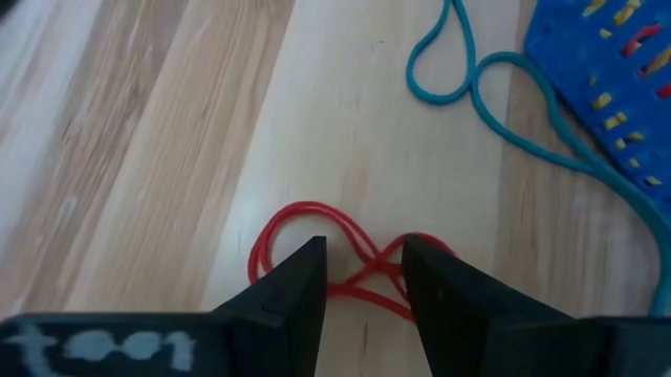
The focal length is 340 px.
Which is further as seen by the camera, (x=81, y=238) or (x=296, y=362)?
(x=81, y=238)

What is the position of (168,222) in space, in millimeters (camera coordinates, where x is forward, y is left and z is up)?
(115, 58, -10)

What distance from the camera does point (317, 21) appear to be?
132 mm

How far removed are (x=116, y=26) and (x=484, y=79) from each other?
5.69 inches

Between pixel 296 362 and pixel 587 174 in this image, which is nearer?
pixel 296 362

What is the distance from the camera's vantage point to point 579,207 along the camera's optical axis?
0.367 feet

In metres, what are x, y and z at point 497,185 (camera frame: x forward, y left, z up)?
(0.114, -0.054, 0.002)

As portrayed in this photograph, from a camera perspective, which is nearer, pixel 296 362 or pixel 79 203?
pixel 296 362

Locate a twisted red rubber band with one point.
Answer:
(305, 222)

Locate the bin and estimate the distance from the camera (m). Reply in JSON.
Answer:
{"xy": [608, 63], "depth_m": 0.092}

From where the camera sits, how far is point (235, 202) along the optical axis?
4.56 inches

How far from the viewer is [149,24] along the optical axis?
0.440 ft

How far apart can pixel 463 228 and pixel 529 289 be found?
27 mm

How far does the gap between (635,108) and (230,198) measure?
0.12 meters

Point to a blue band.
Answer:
[472,75]

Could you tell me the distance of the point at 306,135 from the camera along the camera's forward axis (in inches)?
4.75

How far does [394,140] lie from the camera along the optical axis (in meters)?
0.12

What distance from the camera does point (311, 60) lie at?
0.419ft

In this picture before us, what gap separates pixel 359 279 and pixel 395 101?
6.4 centimetres

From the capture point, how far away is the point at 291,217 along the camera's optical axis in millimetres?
114
